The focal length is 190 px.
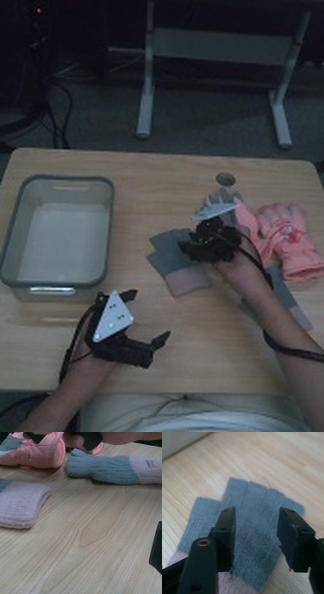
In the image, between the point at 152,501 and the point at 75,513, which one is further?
the point at 152,501

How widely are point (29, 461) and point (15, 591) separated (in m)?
0.215

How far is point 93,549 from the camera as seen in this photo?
178 mm

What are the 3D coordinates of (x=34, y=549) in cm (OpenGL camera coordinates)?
(-4.3, -3.3, -16.7)

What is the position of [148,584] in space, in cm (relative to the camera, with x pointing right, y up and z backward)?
(5.1, -5.6, -15.6)

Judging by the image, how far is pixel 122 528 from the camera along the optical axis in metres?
0.208

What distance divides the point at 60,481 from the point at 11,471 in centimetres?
8.6

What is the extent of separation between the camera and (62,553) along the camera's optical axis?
6.60 inches

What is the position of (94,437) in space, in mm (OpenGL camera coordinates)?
(14, 87, -230)

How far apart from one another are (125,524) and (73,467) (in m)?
0.136

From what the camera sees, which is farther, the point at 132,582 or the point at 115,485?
the point at 115,485

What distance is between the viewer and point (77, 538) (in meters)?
0.187

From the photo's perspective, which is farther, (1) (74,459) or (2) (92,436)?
(1) (74,459)

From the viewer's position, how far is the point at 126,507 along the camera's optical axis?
0.796 feet

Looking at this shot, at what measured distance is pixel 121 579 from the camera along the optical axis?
155 millimetres

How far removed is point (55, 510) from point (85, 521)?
0.037m

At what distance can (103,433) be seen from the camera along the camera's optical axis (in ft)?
0.760

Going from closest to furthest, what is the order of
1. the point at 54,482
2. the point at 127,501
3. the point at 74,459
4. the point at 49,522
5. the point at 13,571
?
1. the point at 13,571
2. the point at 49,522
3. the point at 127,501
4. the point at 54,482
5. the point at 74,459

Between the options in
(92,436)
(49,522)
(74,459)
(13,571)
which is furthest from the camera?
(74,459)

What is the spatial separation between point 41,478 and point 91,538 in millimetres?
142

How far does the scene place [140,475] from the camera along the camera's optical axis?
0.964 feet

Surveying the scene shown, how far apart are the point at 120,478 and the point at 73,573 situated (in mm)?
176

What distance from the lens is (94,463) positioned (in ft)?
1.029
